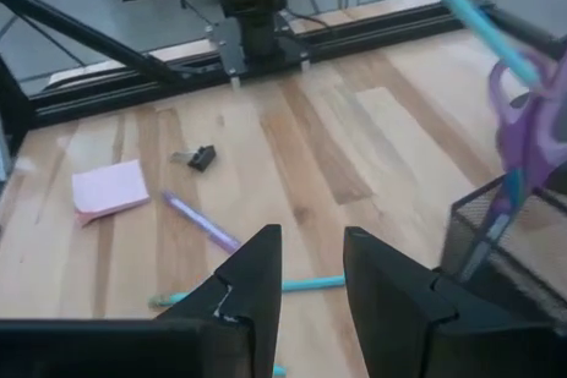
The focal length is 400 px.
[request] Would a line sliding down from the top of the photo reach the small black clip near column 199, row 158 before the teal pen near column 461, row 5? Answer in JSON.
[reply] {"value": "no"}
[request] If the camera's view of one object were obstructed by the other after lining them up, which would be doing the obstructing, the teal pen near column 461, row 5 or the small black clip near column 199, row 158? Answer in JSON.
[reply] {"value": "the teal pen"}
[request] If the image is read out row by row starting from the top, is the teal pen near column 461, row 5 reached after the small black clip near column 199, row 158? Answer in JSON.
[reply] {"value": "no"}
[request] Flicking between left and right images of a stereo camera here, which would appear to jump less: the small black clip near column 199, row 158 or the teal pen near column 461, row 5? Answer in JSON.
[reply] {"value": "the small black clip"}
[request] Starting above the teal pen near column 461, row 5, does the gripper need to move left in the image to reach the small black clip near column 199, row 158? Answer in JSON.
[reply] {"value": "yes"}
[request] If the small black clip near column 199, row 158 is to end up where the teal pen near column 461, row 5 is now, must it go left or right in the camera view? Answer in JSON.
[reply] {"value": "right"}
